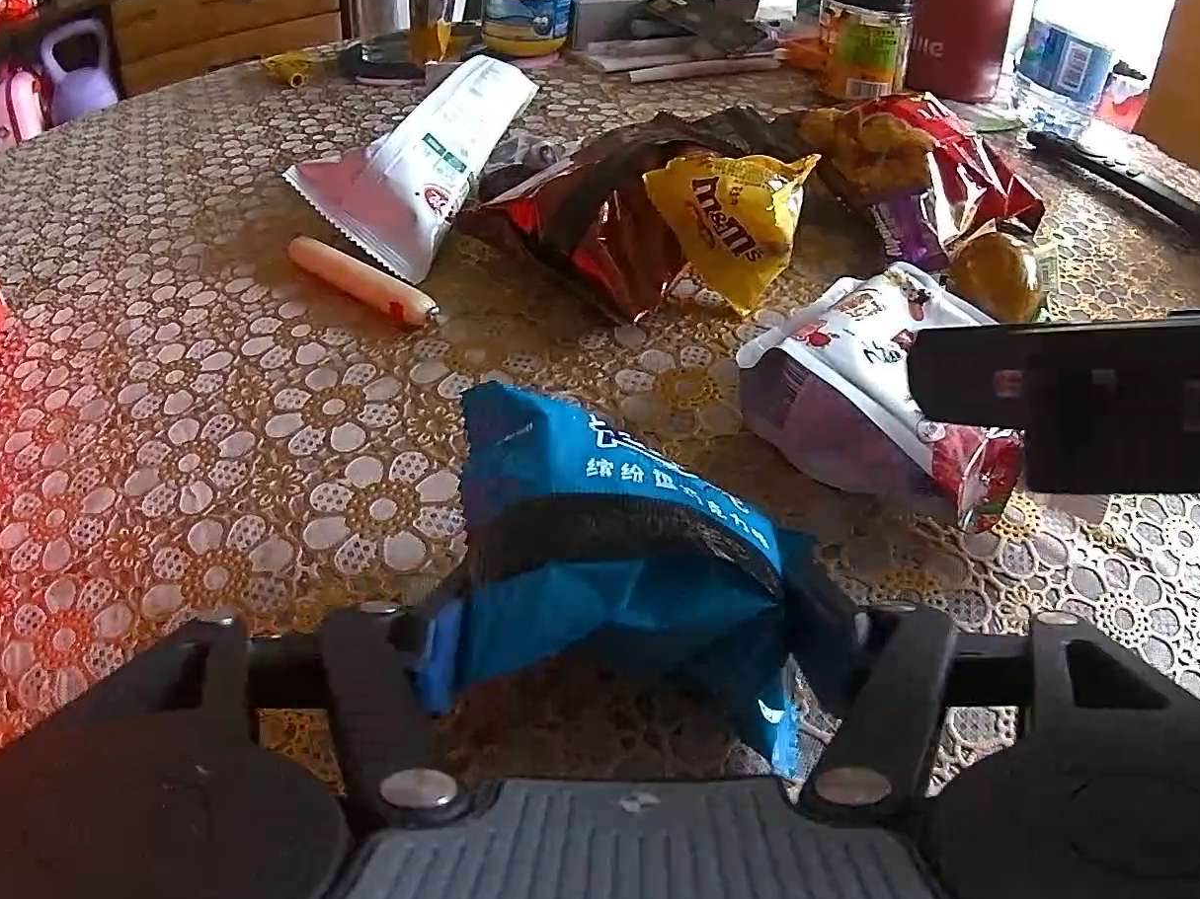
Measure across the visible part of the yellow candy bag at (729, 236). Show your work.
Real size ~ 5.1 cm
Edge pixels: (728, 306), (731, 158)
Size in the image = sqrt((731 - 728)**2 + (306 - 158)**2) = 148 px
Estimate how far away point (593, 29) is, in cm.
48.6
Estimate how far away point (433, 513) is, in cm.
18.4
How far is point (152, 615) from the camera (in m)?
0.150
